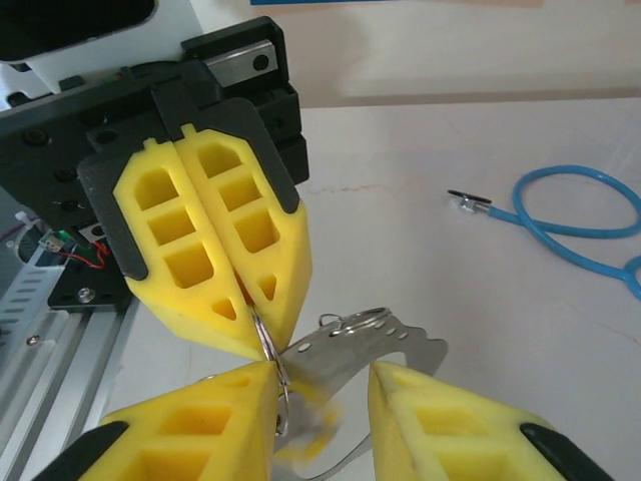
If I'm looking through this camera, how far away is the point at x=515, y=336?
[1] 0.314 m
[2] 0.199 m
[1]
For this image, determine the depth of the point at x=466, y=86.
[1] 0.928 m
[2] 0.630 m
[2]
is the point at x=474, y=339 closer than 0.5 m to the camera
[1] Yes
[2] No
[1]
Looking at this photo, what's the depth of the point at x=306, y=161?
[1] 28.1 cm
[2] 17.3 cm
[2]
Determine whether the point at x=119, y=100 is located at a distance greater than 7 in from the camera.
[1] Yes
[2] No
[2]
